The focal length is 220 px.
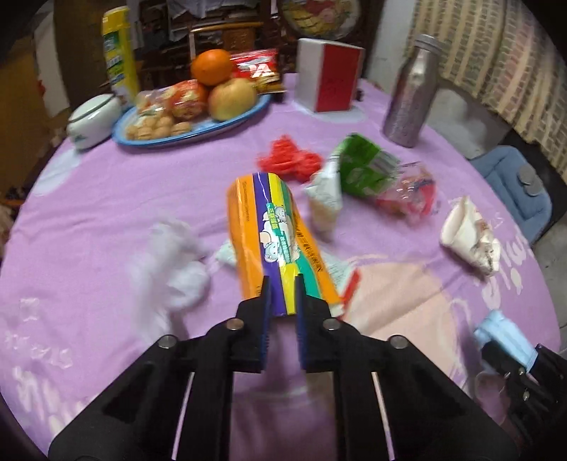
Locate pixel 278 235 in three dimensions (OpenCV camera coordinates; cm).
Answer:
(-0.4, 0.5, 13.8)

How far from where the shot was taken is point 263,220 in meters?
0.14

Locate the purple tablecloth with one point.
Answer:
(88,199)

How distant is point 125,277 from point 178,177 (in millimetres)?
135

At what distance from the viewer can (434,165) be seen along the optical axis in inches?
11.90

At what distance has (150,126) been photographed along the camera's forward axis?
284 millimetres

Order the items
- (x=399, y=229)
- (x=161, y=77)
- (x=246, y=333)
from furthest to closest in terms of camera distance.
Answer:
1. (x=161, y=77)
2. (x=399, y=229)
3. (x=246, y=333)

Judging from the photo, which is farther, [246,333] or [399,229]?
[399,229]

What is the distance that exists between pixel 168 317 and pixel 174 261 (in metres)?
0.04

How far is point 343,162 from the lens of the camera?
0.615 ft

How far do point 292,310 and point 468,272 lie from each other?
21.8 cm

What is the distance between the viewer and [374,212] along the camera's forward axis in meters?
0.23

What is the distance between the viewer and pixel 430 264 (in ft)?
0.62

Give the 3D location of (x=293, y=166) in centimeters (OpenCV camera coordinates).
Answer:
(1.0, -6.4, 22.5)

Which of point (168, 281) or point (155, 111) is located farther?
point (155, 111)

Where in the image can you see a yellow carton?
[118, 46]

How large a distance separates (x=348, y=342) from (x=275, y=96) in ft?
1.56

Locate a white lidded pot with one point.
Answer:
[91,121]

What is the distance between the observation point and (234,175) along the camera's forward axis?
247mm

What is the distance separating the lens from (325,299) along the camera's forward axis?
12.7 cm

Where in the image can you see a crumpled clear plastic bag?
[169, 262]

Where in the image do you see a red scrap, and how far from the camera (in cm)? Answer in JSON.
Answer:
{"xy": [289, 161], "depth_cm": 22.2}

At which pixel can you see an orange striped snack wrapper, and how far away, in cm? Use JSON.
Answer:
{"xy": [272, 234], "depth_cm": 13.8}
